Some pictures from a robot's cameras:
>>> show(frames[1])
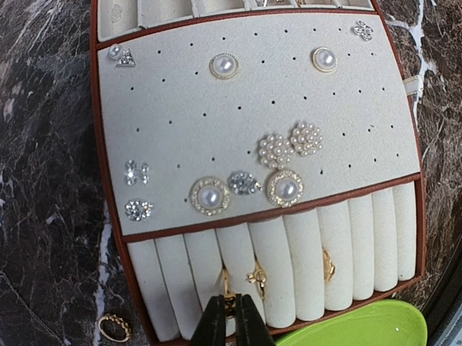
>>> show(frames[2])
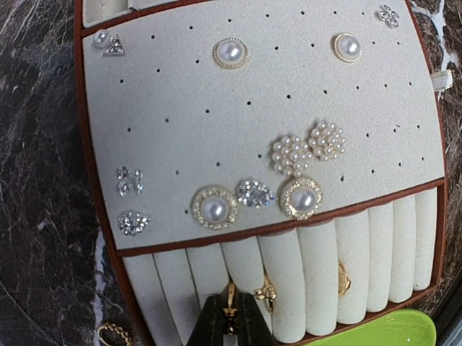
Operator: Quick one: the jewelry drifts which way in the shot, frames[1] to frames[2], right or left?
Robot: right
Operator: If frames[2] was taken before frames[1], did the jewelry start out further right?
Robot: yes
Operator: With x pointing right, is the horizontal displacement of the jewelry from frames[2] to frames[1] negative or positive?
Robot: negative
